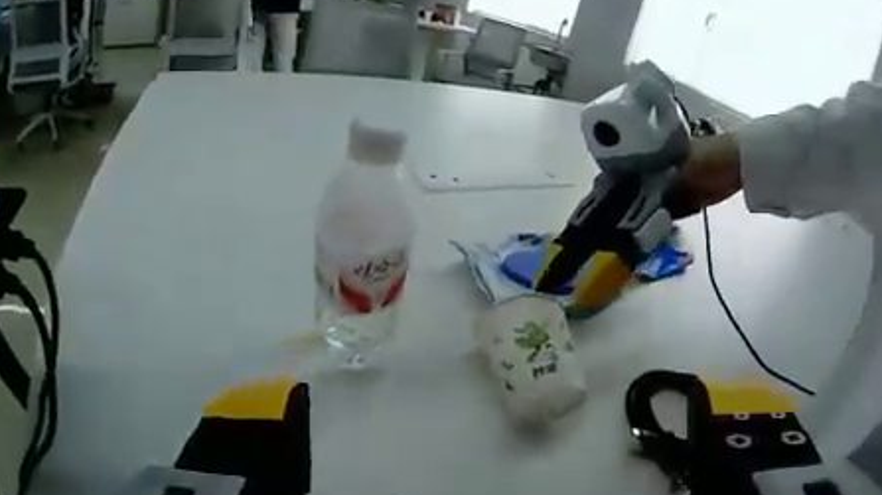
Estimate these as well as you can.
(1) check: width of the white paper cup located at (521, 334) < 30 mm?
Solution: no
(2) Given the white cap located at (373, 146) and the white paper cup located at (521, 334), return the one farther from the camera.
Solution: white paper cup
